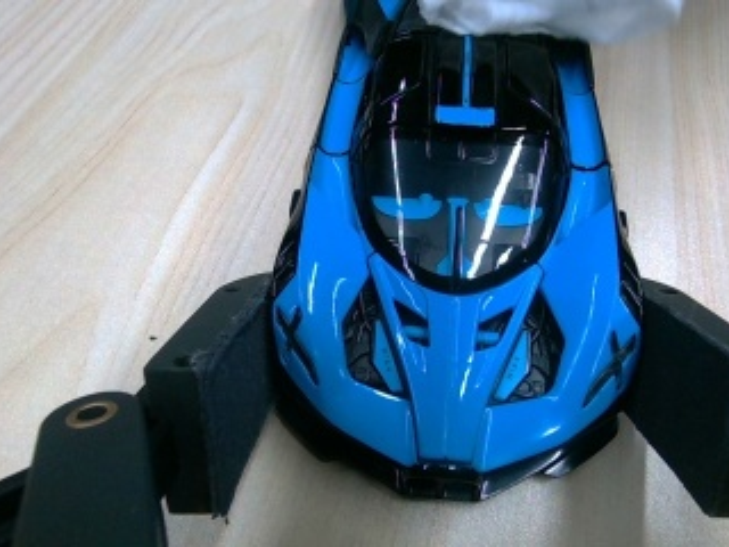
(1) How much distance separates the camera from the point at <486, 44>? Answer in cm. A rough figure will do.
Solution: around 9 cm
(2) Report the point-to-point distance between the point at <702, 363> and the point at <30, 190>. Answer in cm. A rough figure will do.
Solution: around 16 cm
(3) The point at <406, 267>: less than 14 cm from camera? True or false?
Solution: true
(4) Give me the depth of the point at <30, 190>. Answer in cm. A rough figure will do.
Solution: around 14 cm
(5) Report the point-to-point distance between the point at <406, 267> and the point at <486, 44>. Answer in cm. A rough figure will do.
Solution: around 5 cm
